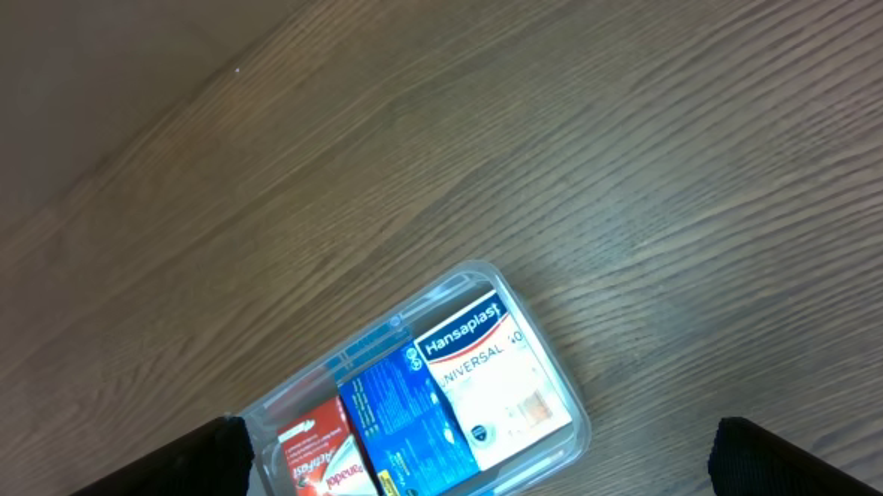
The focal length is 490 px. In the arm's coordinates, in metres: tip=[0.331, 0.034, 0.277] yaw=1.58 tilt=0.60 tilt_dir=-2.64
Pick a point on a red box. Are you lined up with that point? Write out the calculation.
Red box: at (336, 492)
Spot straight below the gripper: (592, 348)
Error right in the picture ~ -0.198 m
Error up in the picture ~ -0.118 m
Picture right, in the arm's axes = (cos(yaw), sin(yaw)) = (cos(1.58), sin(1.58)) = (-0.009, 1.000)
Picture up, in the arm's axes = (-sin(yaw), cos(yaw)) = (-1.000, -0.009)
Move = error right * picture right + error up * picture up = -0.198 * (-0.009, 1.000) + (-0.118) * (-1.000, -0.009) = (0.120, -0.197) m
Goal = tip + move = (0.331, 0.034) + (0.120, -0.197) = (0.451, -0.163) m
Length of the move = sqrt(0.120**2 + (-0.197)**2) = 0.231 m
Lined up (within 0.02 m)? 0.231 >= 0.02, so no
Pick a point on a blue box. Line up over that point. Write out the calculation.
Blue box: at (399, 411)
Spot straight below the gripper: (592, 348)
Error right in the picture ~ -0.143 m
Error up in the picture ~ -0.051 m
Picture right, in the arm's axes = (cos(yaw), sin(yaw)) = (cos(1.58), sin(1.58)) = (-0.009, 1.000)
Picture up, in the arm's axes = (-sin(yaw), cos(yaw)) = (-1.000, -0.009)
Move = error right * picture right + error up * picture up = -0.143 * (-0.009, 1.000) + (-0.051) * (-1.000, -0.009) = (0.052, -0.143) m
Goal = tip + move = (0.331, 0.034) + (0.052, -0.143) = (0.383, -0.109) m
Length of the move = sqrt(0.052**2 + (-0.143)**2) = 0.152 m
Lined up before the move (within 0.02 m)? 0.152 >= 0.02, so no
